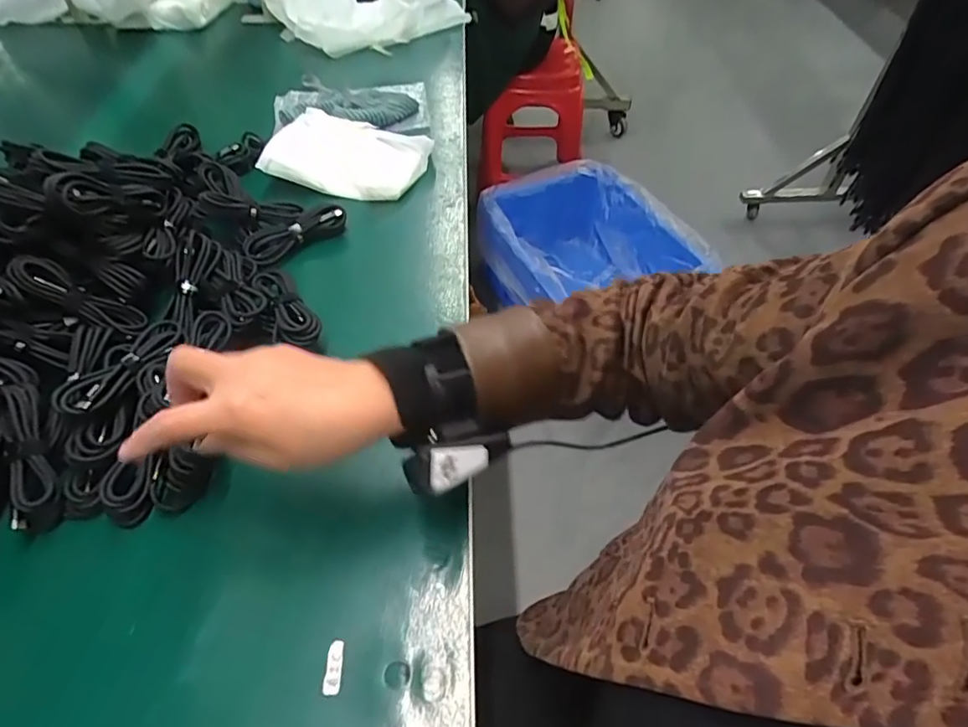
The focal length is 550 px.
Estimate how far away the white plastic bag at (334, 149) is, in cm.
65.3
